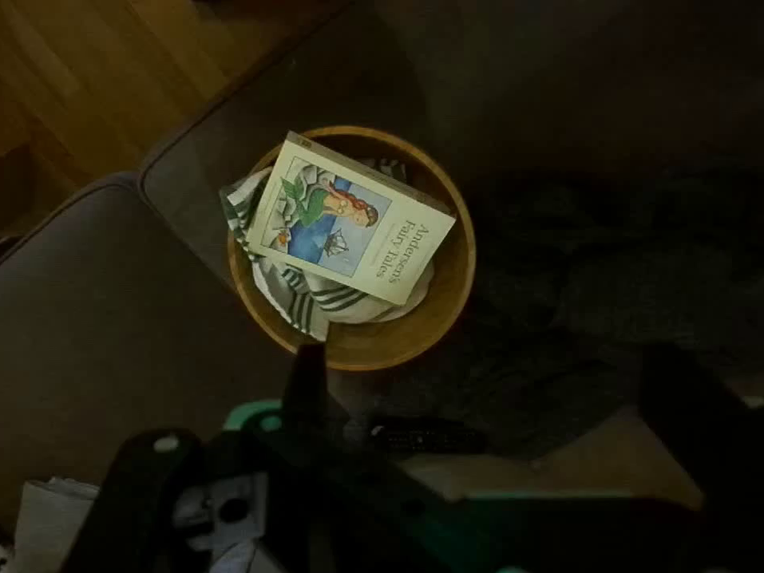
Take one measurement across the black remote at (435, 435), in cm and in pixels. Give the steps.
True size ≈ 17.5 cm
Edge pixels: (367, 434), (485, 436)
Apparent size = √((485 − 367)² + (436 − 434)²) = 118 px
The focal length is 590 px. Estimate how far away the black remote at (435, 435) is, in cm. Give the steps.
Distance from the camera = focal length × true size / apparent size = 590 × 17.5 / 118 = 87.5 cm
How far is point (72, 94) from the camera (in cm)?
113.7
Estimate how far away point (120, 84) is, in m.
1.13
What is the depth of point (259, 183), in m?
0.62
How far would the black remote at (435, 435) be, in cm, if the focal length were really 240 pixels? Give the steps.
Distance from the camera = focal length × true size / apparent size = 240 × 17.5 / 118 = 35.6 cm
